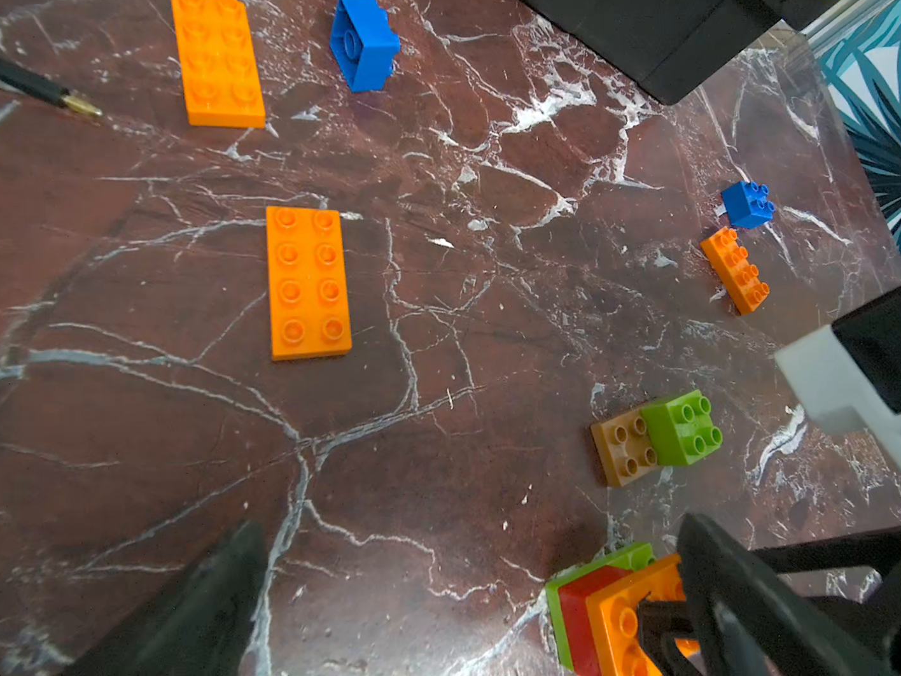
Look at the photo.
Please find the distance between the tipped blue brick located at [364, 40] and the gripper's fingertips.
Something like 21.7 centimeters.
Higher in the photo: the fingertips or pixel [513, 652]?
In the photo, the fingertips appear higher than pixel [513, 652].
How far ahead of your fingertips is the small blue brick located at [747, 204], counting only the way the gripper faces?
Around 30.0 centimeters forward.
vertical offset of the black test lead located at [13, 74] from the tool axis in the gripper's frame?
The up/down move of the end effector in its own frame that lines it up with the black test lead located at [13, 74] is 8.4 centimeters up.
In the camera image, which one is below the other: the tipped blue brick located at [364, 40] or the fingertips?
In the camera image, the fingertips are below the tipped blue brick located at [364, 40].
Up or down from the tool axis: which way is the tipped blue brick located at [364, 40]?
In the end effector's frame, the vertical direction toward the tipped blue brick located at [364, 40] is up.
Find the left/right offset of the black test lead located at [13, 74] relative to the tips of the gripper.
17.8 centimeters left, roughly.
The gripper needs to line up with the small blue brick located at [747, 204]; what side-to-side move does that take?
24.1 centimeters right to line up with the small blue brick located at [747, 204].
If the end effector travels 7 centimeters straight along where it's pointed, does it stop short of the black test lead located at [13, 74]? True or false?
True.
